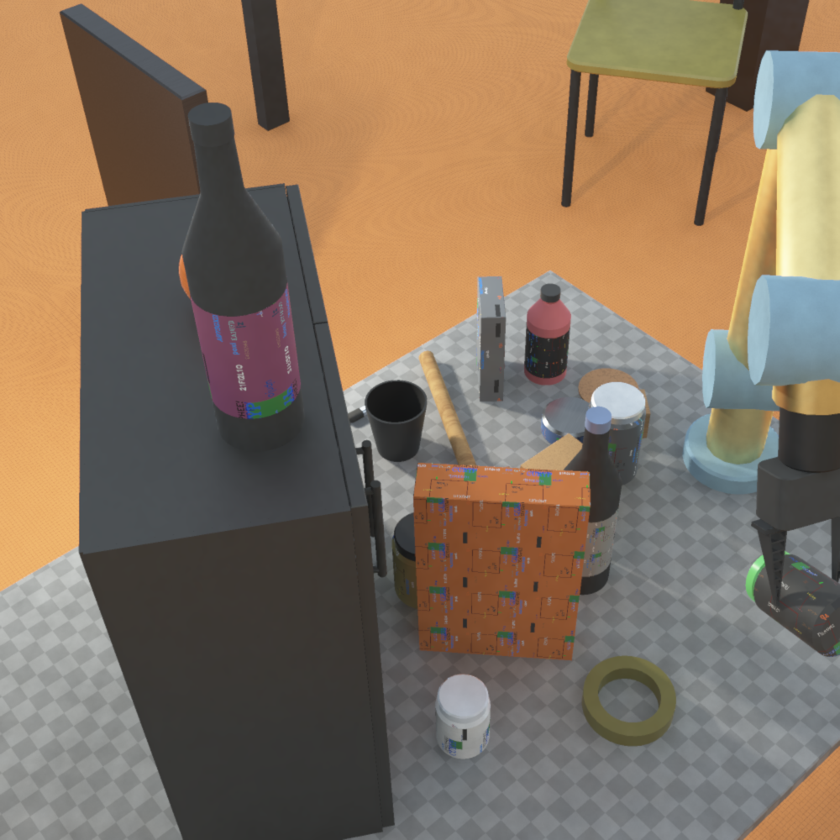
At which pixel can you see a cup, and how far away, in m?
[396,408], 1.786 m

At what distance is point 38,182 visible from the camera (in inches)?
142.11

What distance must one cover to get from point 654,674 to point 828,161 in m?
0.64

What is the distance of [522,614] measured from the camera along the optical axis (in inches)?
57.54

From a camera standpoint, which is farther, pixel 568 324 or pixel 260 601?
pixel 568 324

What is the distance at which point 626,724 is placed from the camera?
1430 millimetres

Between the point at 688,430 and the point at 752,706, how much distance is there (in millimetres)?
442

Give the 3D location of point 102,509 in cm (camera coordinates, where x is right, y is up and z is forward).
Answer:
(-25.8, -7.3, 97.4)

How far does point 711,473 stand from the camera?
169.7 centimetres

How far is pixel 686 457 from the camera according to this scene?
1.74 meters

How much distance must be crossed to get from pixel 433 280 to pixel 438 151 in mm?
630

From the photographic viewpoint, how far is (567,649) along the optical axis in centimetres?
150.6

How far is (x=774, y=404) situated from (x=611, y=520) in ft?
0.96

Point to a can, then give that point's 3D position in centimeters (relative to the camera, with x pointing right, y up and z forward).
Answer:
(564,418), at (21.4, 0.2, 177.7)

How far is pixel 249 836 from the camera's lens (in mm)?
1314

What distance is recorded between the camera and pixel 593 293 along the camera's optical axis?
3180 millimetres

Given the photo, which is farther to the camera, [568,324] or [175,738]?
[568,324]

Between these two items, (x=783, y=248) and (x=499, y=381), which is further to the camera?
(x=499, y=381)

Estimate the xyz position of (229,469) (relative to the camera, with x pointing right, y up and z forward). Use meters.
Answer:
(-0.159, -0.041, 1.001)
